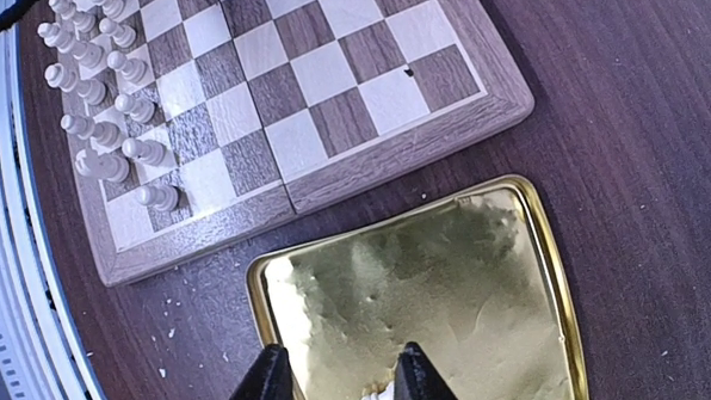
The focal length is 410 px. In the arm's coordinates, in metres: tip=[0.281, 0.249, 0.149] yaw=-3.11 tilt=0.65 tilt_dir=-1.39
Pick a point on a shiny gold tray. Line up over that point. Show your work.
Shiny gold tray: pixel (461, 277)
Spot straight below the gripper: (368, 290)
Gap right in the image ≈ 0.054 m
Gap up in the image ≈ 0.005 m
Image right, in the arm's axes = (cos(yaw), sin(yaw)) = (cos(-3.11), sin(-3.11)) = (-1.000, -0.032)
Image up, in the arm's axes = (-sin(yaw), cos(yaw)) = (0.032, -1.000)
Move = gap right × image right + gap up × image up = 0.054 × (-1.000, -0.032) + 0.005 × (0.032, -1.000) = (-0.054, -0.007) m
Goal = tip + move = (0.281, 0.249) + (-0.054, -0.007) = (0.227, 0.242) m
Length of the move = √((-0.054)² + (-0.007)²) = 0.054 m
Already lined up (within 0.02 m)? 0.054 ≥ 0.02, so no
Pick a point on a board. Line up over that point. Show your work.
Board: pixel (325, 56)
Spot straight below the gripper: (368, 290)
Gap right in the image ≈ -0.018 m
Gap up in the image ≈ 0.132 m
Image right, in the arm's axes = (cos(yaw), sin(yaw)) = (cos(-3.11), sin(-3.11)) = (-1.000, -0.032)
Image up, in the arm's axes = (-sin(yaw), cos(yaw)) = (0.032, -1.000)
Move = gap right × image right + gap up × image up = -0.018 × (-1.000, -0.032) + 0.132 × (0.032, -1.000) = (0.022, -0.131) m
Goal = tip + move = (0.281, 0.249) + (0.022, -0.131) = (0.303, 0.118) m
Length of the move = √(0.022² + (-0.131)²) = 0.133 m
Already lined up (within 0.02 m)? 0.133 ≥ 0.02, so no
